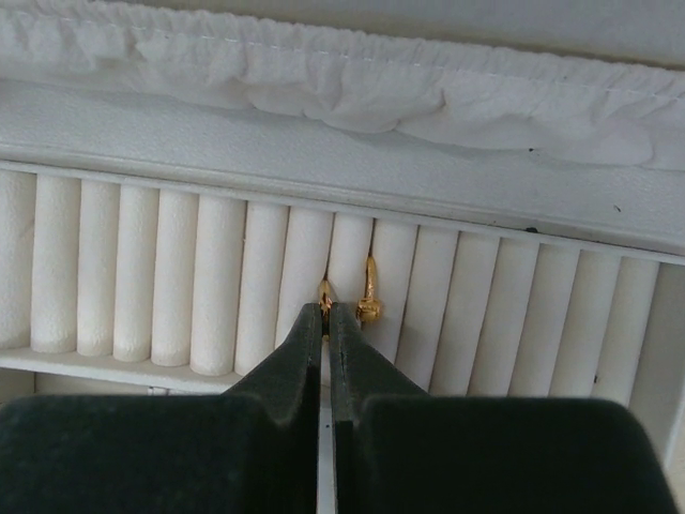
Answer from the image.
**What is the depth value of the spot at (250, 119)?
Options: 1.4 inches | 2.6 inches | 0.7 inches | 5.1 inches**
5.1 inches

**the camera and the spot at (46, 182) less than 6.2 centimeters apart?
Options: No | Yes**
No

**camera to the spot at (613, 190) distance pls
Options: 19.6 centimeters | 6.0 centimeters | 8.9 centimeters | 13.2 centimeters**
13.2 centimeters

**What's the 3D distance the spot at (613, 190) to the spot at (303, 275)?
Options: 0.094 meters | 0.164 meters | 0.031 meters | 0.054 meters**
0.094 meters

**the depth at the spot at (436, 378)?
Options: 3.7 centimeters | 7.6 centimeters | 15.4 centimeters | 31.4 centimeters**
15.4 centimeters

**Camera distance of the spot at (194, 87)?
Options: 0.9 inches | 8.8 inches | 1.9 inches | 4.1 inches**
4.1 inches

